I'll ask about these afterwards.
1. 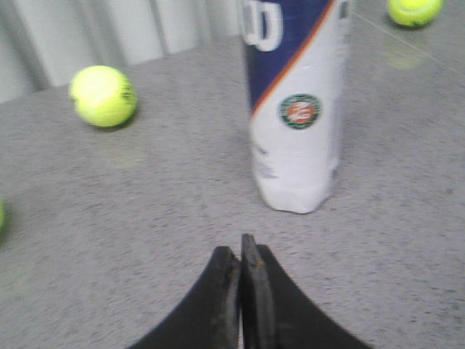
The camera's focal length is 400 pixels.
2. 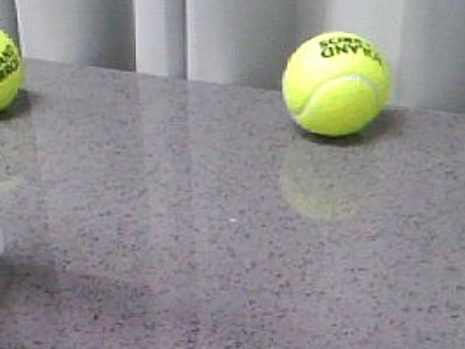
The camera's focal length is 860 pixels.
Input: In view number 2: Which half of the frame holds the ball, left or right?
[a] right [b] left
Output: a
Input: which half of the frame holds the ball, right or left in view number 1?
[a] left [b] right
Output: a
